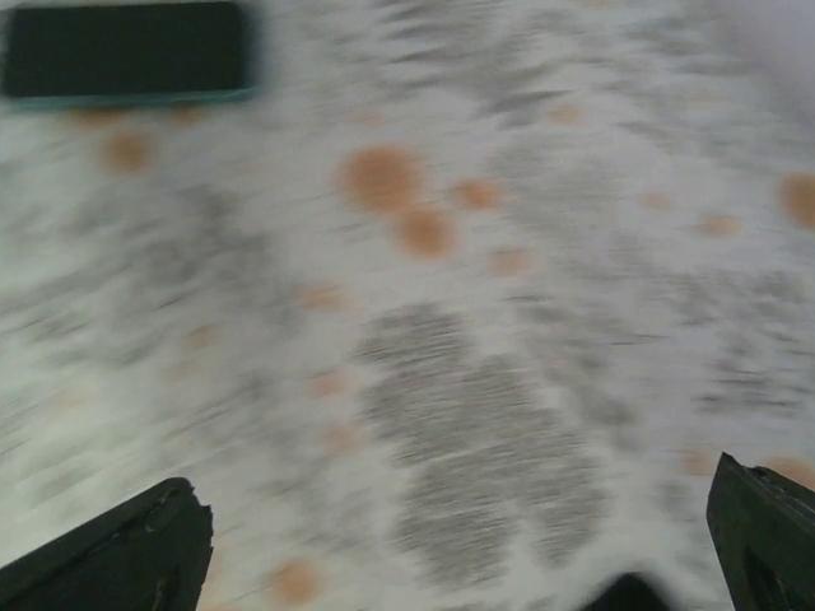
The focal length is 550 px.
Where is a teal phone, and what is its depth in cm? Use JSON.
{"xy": [124, 54], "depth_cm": 31.4}
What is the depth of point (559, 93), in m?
0.34
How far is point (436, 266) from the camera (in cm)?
30.1
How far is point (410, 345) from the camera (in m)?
0.29
